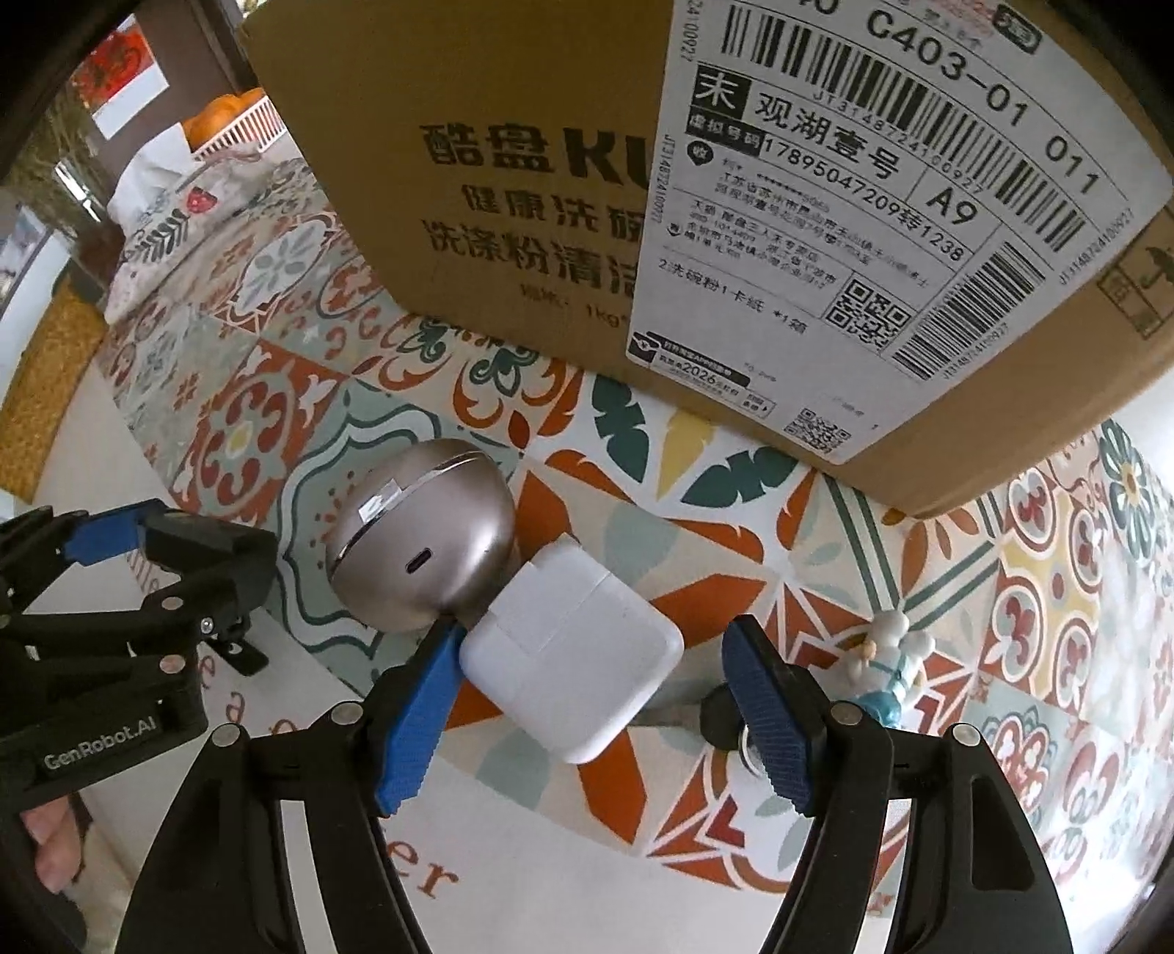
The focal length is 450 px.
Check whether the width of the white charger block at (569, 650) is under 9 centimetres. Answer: Yes.
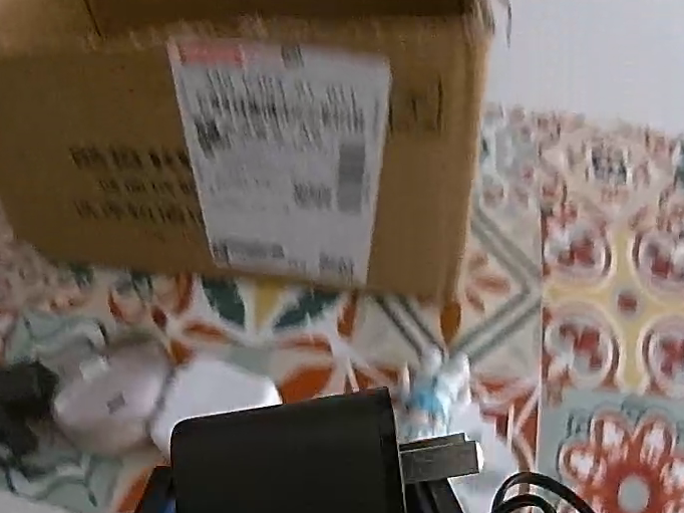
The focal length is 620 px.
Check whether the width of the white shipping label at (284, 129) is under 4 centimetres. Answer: No.
